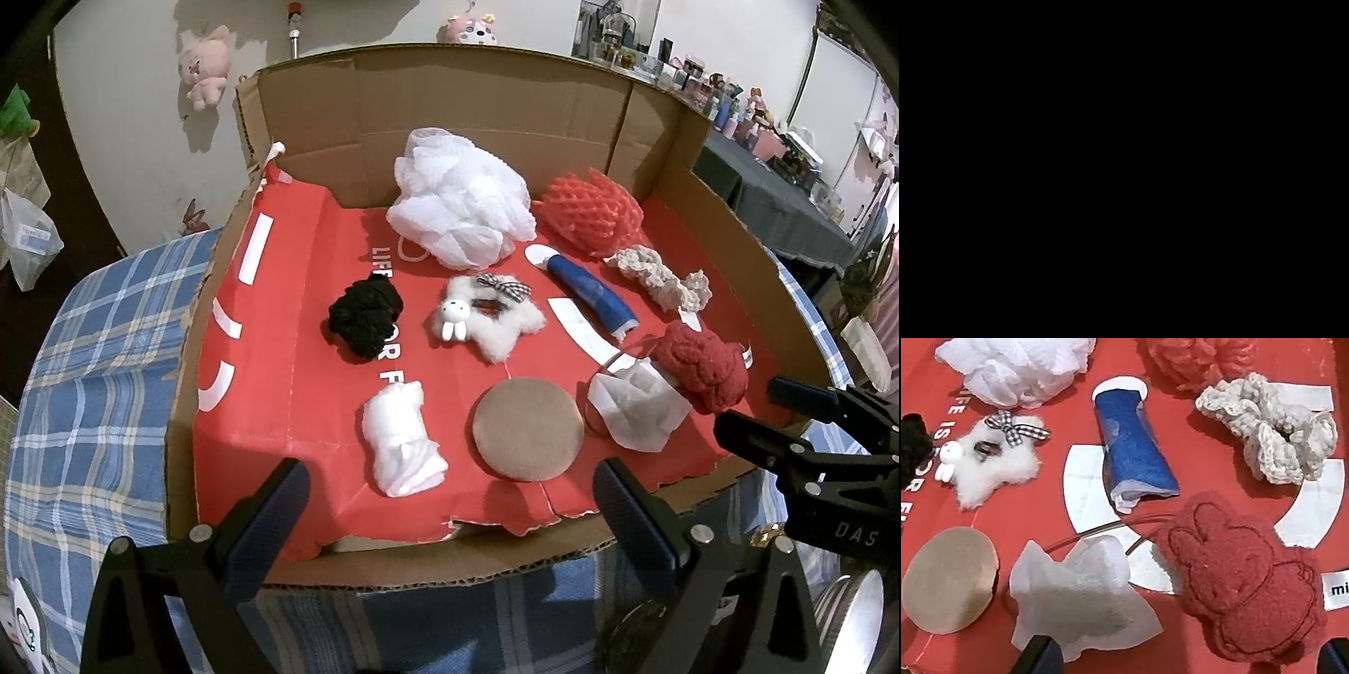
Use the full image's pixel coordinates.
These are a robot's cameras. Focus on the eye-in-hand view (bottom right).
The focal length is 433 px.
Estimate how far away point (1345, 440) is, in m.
0.205
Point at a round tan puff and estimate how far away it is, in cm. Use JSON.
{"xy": [950, 580], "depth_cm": 17.4}
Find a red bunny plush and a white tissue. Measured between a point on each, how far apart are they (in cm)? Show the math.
Red bunny plush: at (1247, 589), depth ≈ 13.8 cm
White tissue: at (1082, 599), depth ≈ 15.8 cm
Offset in the image plane ≈ 5.9 cm
Depth offset = 15.8 - 13.8 = 2.0 cm
Total distance = √(offset in the image plane² + depth offset²) = √(5.9² + 2.0²) = 6.2 cm
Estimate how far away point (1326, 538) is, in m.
0.179
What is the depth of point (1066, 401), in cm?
23.8
